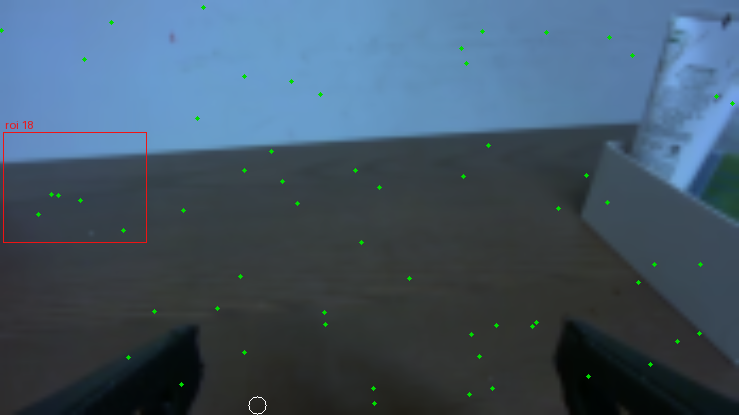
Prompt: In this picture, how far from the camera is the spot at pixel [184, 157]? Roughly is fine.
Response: 57 cm.

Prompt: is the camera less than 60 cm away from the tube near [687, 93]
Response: Yes.

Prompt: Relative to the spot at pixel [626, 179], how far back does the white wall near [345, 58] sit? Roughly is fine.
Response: 19 cm.

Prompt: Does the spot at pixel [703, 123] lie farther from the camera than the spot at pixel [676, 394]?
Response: Yes.

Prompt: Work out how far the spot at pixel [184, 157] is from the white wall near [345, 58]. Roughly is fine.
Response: 29 cm.

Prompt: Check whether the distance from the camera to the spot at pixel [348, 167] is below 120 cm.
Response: Yes.

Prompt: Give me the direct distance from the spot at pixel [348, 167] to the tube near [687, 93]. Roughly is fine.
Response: 37 cm.

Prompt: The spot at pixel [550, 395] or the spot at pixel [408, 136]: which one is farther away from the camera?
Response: The spot at pixel [408, 136].

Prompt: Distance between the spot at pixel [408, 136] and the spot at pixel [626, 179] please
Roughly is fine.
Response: 34 cm.

